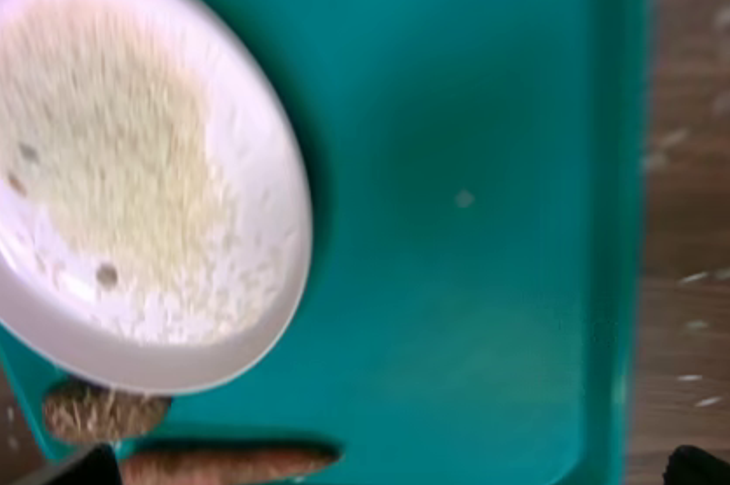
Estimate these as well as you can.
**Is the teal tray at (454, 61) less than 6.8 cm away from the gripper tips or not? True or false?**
false

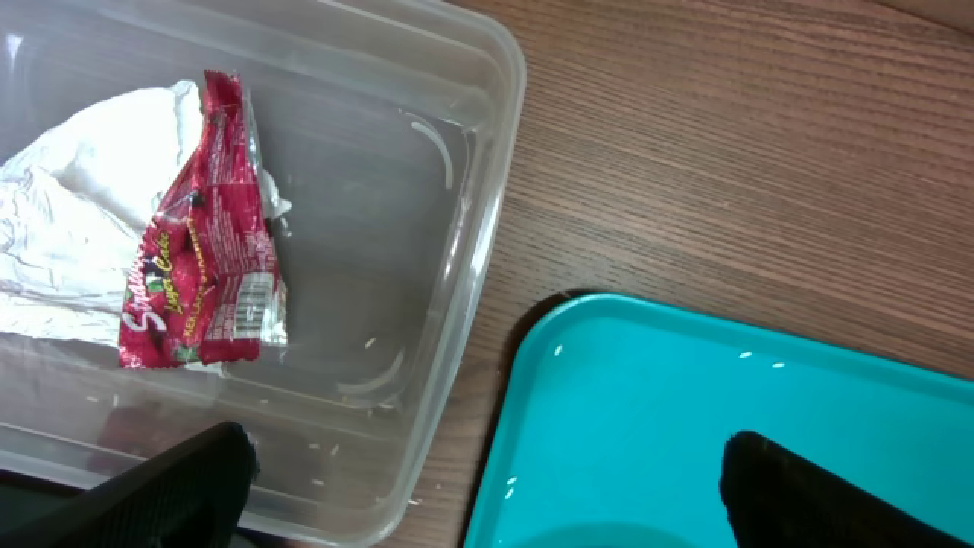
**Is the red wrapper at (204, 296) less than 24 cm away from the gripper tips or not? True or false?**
true

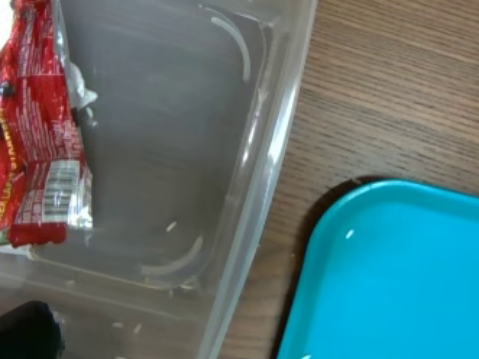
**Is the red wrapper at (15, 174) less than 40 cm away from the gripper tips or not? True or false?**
true

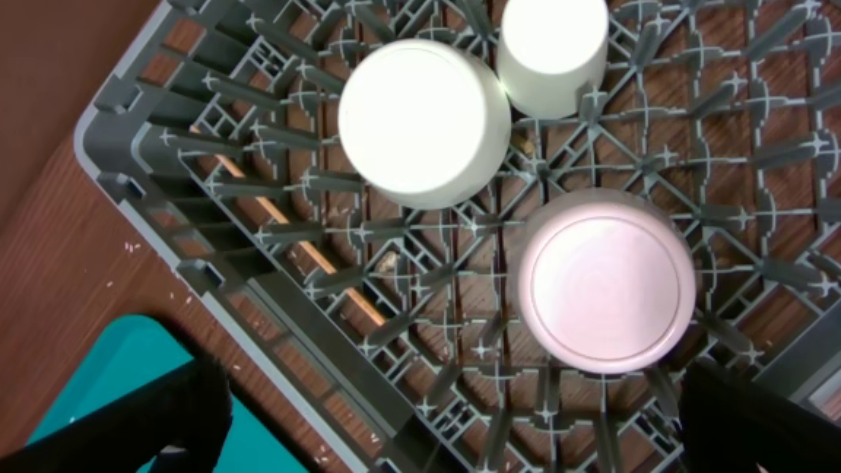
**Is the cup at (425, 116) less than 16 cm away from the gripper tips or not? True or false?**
false

